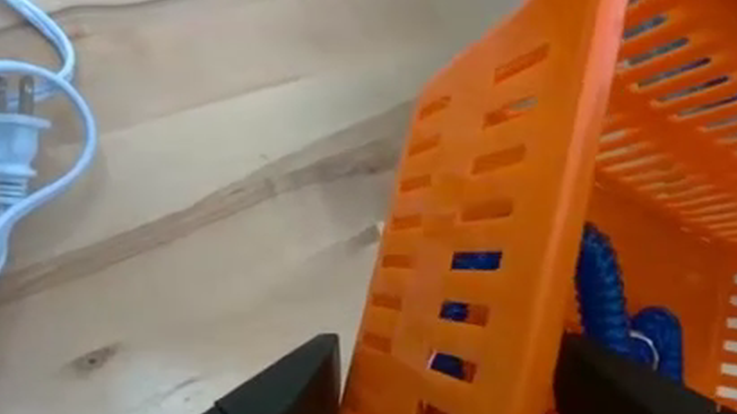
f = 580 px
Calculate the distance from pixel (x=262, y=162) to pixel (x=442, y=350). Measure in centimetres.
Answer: 22.8 centimetres
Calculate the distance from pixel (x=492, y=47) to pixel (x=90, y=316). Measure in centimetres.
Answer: 22.3 centimetres
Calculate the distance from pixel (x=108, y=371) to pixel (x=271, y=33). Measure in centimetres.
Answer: 18.6 centimetres
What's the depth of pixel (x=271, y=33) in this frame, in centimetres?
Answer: 31.6 centimetres
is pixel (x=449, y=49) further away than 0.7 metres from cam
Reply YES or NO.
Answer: NO
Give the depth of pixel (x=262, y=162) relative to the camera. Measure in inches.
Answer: 12.0 inches
